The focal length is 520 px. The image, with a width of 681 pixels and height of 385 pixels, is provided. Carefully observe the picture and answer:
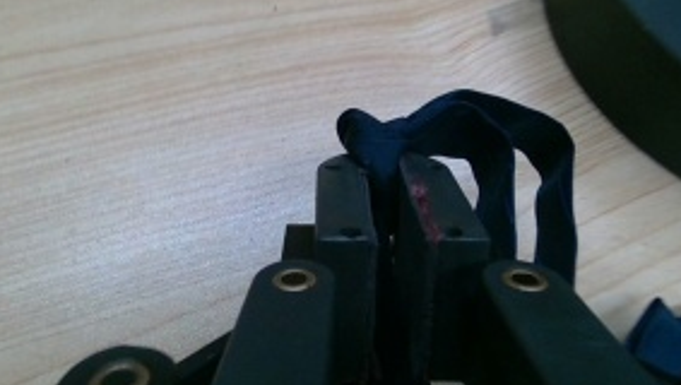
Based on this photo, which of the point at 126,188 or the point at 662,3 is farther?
the point at 662,3

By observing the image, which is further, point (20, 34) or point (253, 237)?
point (20, 34)

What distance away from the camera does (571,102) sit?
0.152 m

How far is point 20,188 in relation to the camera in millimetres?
136

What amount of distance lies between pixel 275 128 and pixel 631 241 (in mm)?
98

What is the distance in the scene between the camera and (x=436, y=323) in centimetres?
8.0

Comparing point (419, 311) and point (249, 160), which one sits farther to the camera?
point (249, 160)

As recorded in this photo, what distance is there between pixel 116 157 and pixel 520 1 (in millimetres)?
133

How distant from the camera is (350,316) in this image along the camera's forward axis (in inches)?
3.12

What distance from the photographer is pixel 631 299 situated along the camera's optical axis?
13.0cm

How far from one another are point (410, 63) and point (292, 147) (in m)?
0.045

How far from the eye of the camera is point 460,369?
0.082 m

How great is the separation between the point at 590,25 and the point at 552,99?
0.022 meters

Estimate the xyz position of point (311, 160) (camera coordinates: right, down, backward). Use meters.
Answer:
(-0.008, -0.009, -0.142)

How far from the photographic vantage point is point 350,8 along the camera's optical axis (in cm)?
16.3

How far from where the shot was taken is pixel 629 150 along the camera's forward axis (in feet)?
0.482

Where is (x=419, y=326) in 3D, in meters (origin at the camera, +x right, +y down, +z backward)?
(0.012, 0.021, -0.082)

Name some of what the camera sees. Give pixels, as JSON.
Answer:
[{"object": "dark blue fabric strap", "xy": [489, 138]}]
